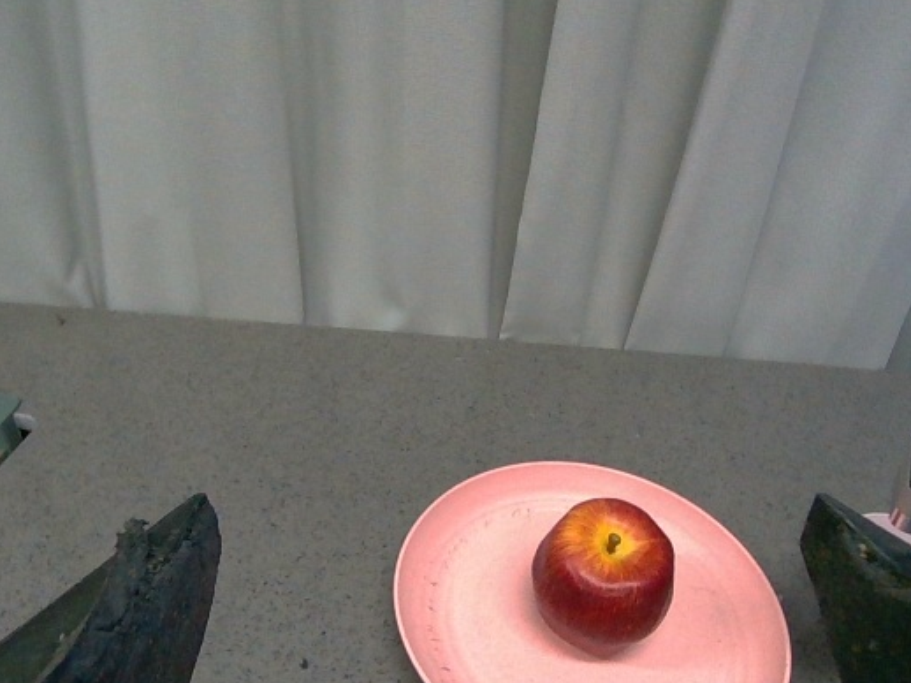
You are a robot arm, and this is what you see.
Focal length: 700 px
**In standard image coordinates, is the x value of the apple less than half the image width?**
no

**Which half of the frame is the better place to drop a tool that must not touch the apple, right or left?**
left

